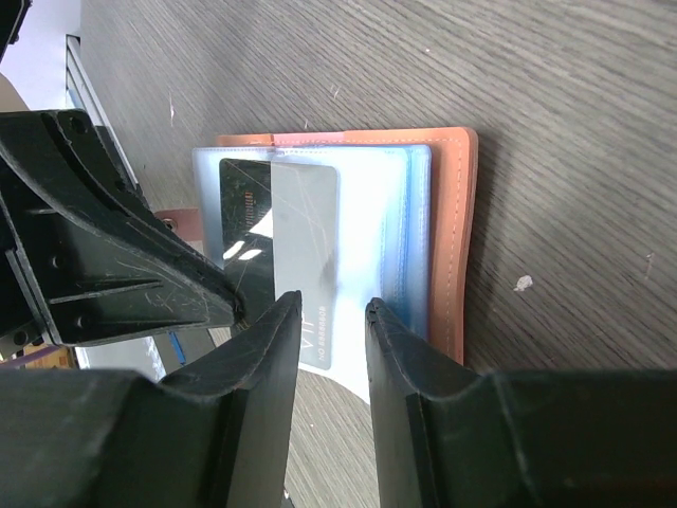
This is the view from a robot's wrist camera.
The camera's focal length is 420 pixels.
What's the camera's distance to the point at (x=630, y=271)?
Approx. 9.5 centimeters
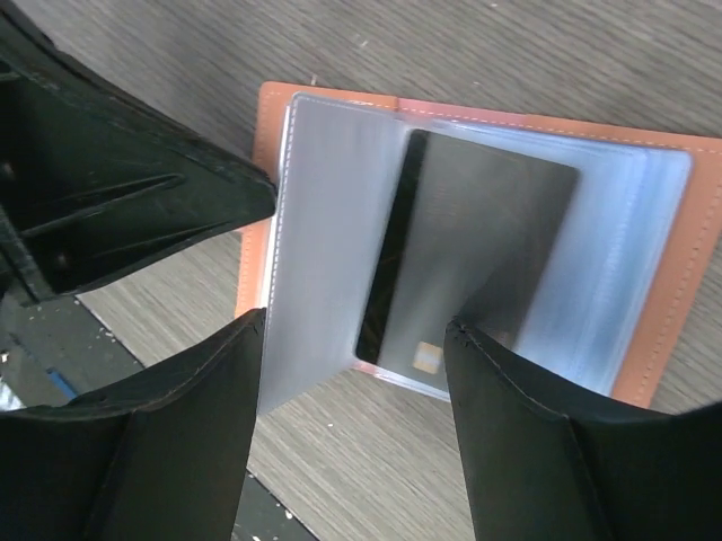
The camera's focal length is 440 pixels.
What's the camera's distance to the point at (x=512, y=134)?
Approx. 14.0 centimeters
